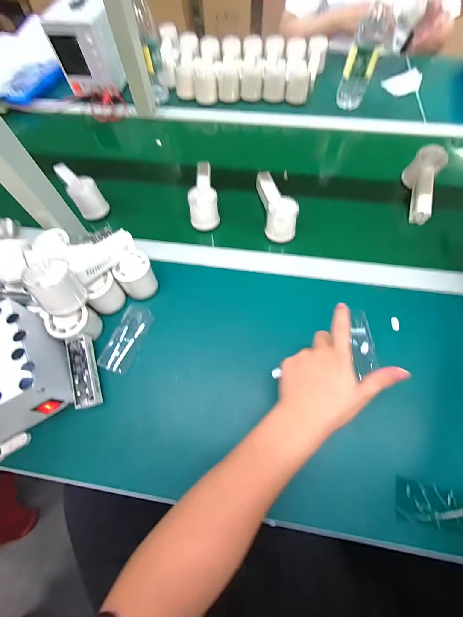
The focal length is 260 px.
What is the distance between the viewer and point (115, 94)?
721 mm

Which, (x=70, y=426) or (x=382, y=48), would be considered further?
(x=382, y=48)

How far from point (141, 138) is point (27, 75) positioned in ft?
1.19

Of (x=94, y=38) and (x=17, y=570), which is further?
(x=17, y=570)

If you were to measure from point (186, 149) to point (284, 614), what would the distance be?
1.14 metres

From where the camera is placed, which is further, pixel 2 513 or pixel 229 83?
pixel 2 513

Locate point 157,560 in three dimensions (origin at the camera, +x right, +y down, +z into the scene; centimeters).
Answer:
(-6.4, 21.8, 22.4)

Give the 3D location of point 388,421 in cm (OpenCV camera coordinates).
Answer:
(21.5, 15.5, 35.3)

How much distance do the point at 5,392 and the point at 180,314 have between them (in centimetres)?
25.6

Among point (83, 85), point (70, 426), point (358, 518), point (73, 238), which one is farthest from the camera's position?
point (83, 85)

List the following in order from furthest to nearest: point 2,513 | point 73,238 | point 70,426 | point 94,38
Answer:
point 2,513 → point 94,38 → point 73,238 → point 70,426

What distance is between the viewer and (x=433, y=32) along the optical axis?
64.2 cm

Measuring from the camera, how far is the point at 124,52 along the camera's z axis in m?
0.58

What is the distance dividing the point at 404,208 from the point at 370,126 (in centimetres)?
28.6

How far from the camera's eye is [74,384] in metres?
0.35

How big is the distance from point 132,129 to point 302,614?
1.14 metres

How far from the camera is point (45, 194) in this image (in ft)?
1.29

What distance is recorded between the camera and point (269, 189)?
0.51 metres

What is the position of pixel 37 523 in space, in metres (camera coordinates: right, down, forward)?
(-0.720, 0.799, 0.960)

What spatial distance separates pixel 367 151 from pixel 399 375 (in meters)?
0.78

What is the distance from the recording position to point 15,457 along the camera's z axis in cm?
35.4

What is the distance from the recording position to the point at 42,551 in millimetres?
950

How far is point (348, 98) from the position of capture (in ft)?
2.18
